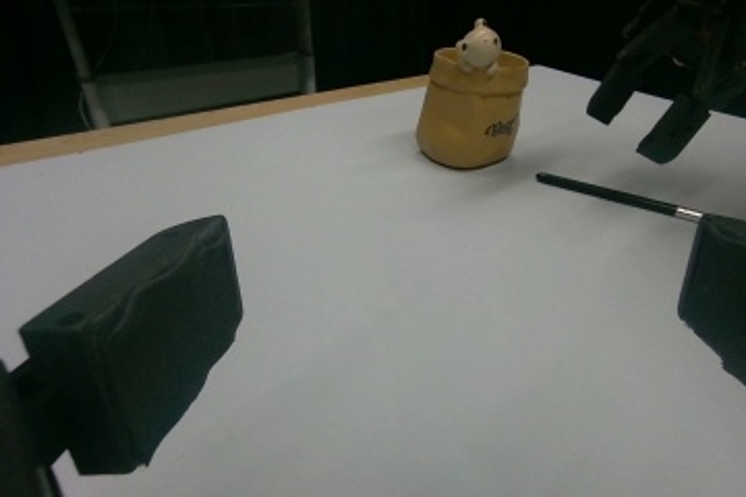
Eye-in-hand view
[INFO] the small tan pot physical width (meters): 0.075
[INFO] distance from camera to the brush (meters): 0.339
